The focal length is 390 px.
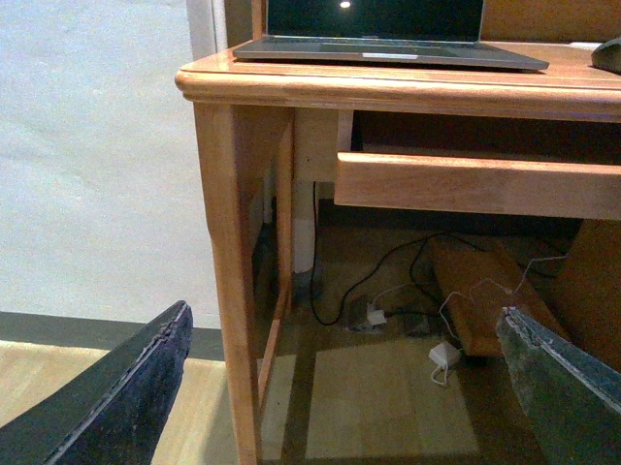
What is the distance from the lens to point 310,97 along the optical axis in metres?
0.32

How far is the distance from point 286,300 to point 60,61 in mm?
735

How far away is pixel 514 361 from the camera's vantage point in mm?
94

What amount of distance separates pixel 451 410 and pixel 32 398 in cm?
93.7

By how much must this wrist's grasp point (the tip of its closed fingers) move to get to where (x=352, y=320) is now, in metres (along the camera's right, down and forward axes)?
(0.110, 0.208, 0.982)

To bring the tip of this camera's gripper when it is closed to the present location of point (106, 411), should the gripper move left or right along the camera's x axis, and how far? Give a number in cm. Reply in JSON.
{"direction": "left", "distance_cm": 4.3}

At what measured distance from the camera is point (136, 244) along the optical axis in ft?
2.59

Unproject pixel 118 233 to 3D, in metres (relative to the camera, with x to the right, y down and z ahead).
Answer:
(-0.387, -0.008, 0.780)

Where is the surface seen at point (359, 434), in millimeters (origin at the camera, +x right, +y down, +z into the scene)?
(105, 417, 816)

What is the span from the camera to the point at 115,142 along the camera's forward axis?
2.223 feet

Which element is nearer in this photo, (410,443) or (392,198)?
(392,198)

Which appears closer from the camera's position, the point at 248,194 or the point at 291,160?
the point at 248,194

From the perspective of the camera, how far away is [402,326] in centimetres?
107.2

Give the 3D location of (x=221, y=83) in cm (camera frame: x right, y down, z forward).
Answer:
(-7.4, -12.9, 32.1)

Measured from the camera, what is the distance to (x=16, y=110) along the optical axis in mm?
660

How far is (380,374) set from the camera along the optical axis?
941mm

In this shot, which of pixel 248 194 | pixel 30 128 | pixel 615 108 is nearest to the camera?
pixel 615 108

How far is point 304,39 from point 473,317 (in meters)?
0.75

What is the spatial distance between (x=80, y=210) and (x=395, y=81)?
27.06 inches

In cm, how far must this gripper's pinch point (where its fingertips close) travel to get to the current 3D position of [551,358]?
4.7

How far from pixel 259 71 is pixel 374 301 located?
90.6 cm

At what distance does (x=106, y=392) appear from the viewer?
66mm

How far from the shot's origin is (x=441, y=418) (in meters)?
0.85

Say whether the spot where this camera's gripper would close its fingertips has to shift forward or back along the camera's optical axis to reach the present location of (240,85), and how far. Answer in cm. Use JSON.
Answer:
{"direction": "forward", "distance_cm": 21.9}

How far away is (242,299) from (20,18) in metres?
0.55

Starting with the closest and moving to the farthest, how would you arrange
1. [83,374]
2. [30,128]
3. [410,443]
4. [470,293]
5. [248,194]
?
[83,374] → [248,194] → [30,128] → [410,443] → [470,293]

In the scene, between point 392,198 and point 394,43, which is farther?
point 394,43
